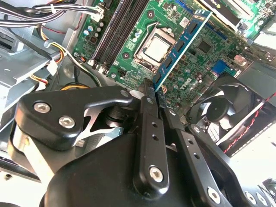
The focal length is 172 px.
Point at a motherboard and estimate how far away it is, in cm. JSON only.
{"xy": [207, 48], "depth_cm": 28.7}
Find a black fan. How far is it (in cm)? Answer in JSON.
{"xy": [224, 108], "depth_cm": 22.1}
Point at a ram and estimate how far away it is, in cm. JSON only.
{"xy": [181, 41], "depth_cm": 14.8}
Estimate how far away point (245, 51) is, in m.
0.257
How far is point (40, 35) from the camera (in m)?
0.244
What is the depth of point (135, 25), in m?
0.268
